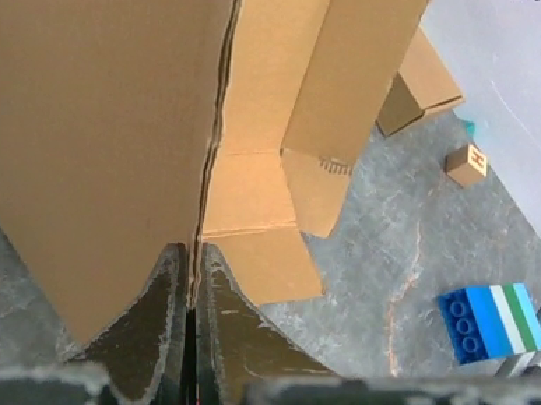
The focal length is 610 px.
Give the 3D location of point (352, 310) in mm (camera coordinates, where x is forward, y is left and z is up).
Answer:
(512, -66, -89)

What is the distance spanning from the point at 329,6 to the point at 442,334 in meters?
0.318

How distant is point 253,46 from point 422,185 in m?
0.312

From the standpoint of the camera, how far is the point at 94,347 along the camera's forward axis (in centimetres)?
8.4

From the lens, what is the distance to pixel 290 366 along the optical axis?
0.078 metres

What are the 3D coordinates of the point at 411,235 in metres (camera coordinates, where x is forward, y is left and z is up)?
(0.603, -0.133, -0.031)

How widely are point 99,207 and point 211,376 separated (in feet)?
0.514

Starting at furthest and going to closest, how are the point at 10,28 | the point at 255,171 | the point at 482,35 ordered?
the point at 482,35, the point at 255,171, the point at 10,28

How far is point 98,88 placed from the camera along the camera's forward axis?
191 mm

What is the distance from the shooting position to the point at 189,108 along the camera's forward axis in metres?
0.154

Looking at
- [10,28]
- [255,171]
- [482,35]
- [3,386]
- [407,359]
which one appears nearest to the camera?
[3,386]

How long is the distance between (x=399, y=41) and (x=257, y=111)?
0.108m

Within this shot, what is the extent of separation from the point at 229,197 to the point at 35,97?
221 mm

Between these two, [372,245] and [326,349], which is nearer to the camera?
[326,349]

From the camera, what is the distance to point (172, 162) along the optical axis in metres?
0.168

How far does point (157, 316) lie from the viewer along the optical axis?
96 millimetres

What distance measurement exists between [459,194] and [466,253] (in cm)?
7.2

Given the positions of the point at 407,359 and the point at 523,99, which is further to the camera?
the point at 523,99

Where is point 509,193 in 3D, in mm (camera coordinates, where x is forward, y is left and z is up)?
(795, -296, 12)

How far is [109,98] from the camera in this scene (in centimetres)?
18.7

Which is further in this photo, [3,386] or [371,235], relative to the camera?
[371,235]

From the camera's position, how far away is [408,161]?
65.2 cm

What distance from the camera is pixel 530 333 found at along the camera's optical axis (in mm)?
597
